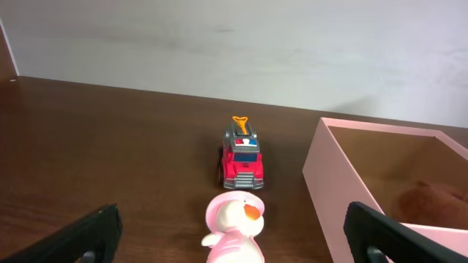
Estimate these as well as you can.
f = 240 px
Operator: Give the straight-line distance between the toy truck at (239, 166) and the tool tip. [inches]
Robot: 8.8 in
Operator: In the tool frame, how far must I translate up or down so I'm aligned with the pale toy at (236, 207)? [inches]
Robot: 4.4 in down
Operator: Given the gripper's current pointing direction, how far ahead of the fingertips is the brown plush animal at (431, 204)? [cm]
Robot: 16.2 cm
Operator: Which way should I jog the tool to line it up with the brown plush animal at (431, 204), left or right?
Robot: right
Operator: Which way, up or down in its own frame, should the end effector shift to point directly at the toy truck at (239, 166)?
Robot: down
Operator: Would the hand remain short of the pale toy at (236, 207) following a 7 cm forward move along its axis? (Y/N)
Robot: Y
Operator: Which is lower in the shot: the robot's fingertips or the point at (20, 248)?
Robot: the point at (20, 248)
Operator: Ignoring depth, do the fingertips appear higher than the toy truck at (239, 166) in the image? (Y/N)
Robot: N
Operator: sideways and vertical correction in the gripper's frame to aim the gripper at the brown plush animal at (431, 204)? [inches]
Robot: 10.1 in right, 5.8 in down
